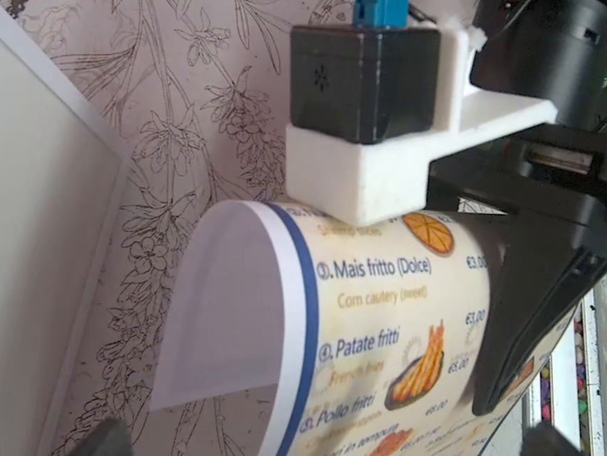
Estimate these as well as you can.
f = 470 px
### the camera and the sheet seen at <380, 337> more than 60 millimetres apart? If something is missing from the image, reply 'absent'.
yes

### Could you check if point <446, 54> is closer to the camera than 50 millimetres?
no

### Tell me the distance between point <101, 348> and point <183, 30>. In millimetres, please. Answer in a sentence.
The direct distance between point <101, 348> and point <183, 30> works out to 208 millimetres.

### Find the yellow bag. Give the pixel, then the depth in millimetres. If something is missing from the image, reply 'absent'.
absent

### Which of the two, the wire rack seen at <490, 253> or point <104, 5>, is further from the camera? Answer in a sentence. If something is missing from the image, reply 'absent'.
absent

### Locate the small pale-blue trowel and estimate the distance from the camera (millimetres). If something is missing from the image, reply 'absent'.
absent

